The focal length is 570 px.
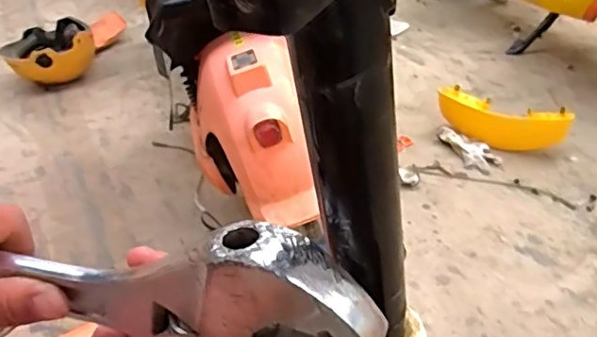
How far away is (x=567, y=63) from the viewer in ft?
6.156

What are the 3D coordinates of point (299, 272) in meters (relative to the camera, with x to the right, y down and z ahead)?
(0.000, 0.037, 0.203)

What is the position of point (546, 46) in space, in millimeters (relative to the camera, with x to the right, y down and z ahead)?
(878, -431, 2015)

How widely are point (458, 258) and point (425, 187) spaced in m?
0.238

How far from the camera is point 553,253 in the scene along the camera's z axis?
111.2 centimetres

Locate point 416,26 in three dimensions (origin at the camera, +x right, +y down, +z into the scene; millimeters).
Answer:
(460, -552, 2219)

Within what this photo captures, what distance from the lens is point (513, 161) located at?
54.08 inches

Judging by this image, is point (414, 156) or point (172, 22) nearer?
point (172, 22)

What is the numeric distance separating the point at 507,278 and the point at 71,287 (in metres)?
0.935

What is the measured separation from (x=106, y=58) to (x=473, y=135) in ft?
4.127

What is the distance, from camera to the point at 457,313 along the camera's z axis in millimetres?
1004

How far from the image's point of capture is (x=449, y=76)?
182.8 cm

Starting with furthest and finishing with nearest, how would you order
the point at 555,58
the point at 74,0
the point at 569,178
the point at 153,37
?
the point at 74,0 > the point at 555,58 > the point at 569,178 > the point at 153,37

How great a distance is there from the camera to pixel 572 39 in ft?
6.763

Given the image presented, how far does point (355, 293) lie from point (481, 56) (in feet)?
6.165

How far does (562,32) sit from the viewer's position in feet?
6.910

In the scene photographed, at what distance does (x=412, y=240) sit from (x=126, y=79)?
1112 millimetres

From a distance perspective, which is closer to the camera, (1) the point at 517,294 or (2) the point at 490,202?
(1) the point at 517,294

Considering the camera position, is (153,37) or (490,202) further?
(490,202)

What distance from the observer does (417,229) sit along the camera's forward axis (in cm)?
119.5

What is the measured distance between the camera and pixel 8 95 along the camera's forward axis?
1758mm

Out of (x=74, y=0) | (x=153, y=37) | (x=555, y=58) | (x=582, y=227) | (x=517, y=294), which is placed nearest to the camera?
(x=153, y=37)

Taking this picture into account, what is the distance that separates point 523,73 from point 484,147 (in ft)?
1.763
